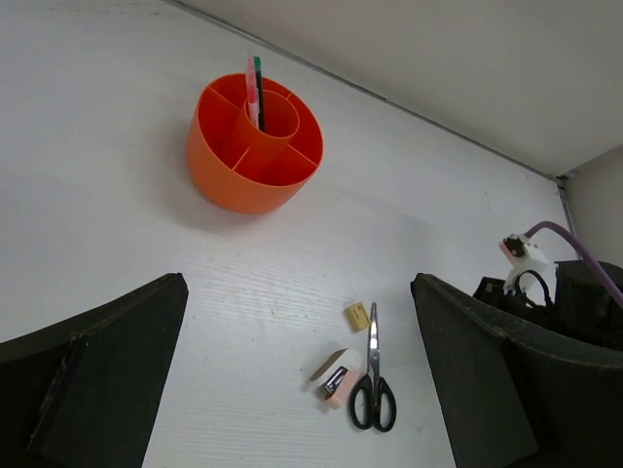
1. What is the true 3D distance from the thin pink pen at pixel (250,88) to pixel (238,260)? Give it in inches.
7.5
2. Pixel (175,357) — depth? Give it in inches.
14.9
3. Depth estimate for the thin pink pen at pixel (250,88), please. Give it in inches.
14.9
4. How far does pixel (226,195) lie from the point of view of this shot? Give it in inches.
16.4
